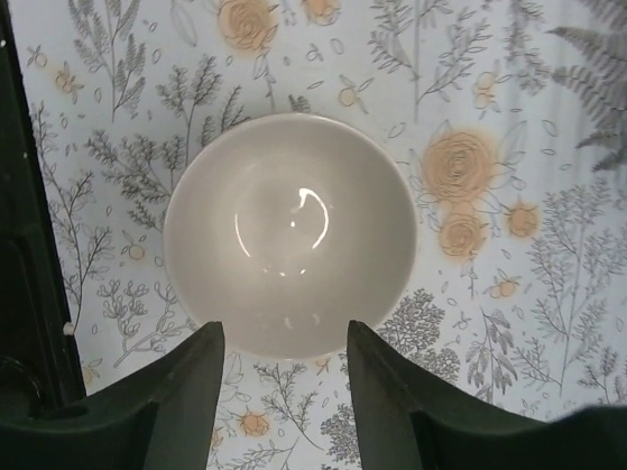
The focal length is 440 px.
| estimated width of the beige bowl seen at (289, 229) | 11.3 cm |
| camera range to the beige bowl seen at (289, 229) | 26.1 cm |
